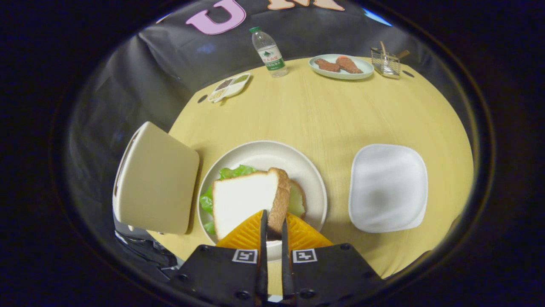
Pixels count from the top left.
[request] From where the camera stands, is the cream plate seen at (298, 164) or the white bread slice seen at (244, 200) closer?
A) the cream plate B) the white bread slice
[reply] B) the white bread slice
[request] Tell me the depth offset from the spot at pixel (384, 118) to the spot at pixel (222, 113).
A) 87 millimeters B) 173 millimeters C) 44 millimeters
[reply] B) 173 millimeters
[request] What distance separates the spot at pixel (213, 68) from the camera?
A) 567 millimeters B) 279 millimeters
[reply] A) 567 millimeters
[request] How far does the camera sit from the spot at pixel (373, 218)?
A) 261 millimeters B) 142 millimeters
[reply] B) 142 millimeters
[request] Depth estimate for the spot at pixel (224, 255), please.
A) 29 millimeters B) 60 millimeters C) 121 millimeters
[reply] B) 60 millimeters
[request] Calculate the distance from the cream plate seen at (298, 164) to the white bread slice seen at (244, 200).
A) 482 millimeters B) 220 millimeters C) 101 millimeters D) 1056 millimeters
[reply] C) 101 millimeters
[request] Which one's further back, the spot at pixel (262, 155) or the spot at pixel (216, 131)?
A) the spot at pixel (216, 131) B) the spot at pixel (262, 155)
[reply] A) the spot at pixel (216, 131)
